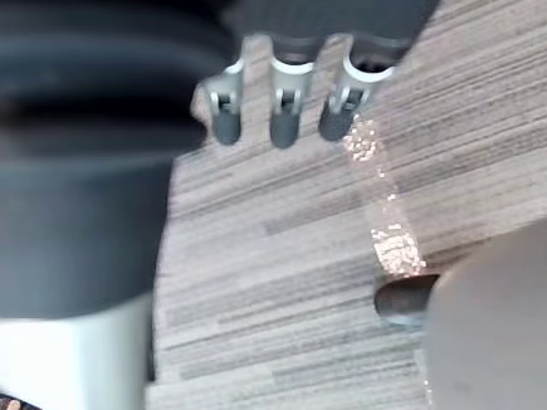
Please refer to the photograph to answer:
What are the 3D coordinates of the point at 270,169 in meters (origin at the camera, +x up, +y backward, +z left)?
(0.060, -0.643, 0.006)

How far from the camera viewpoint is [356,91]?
137mm

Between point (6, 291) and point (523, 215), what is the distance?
60.8 centimetres

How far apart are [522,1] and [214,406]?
2.530 feet

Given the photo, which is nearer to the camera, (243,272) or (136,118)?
(136,118)

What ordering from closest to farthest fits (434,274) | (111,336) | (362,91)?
1. (111,336)
2. (362,91)
3. (434,274)

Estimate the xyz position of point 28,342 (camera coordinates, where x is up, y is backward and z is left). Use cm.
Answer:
(-3.6, -9.2, 6.5)

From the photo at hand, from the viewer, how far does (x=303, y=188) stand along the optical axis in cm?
62.4

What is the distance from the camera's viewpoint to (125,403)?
0.109 meters

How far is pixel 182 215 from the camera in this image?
2.194ft

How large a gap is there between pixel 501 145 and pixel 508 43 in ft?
0.487

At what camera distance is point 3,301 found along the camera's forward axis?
8.7 centimetres

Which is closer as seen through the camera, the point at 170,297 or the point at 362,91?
the point at 362,91

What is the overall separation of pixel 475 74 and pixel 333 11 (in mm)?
611

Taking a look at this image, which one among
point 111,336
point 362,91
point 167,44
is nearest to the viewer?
point 167,44

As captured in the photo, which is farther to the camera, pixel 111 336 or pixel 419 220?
pixel 419 220

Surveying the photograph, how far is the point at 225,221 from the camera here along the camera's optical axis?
25.49 inches

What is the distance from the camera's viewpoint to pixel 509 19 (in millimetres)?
589

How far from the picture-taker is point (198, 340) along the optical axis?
0.625 m

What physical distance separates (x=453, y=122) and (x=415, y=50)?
0.128 metres

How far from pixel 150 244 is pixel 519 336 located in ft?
0.586

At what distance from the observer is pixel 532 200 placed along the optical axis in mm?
543

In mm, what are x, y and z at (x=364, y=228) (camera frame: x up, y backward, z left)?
(-36, -591, -137)
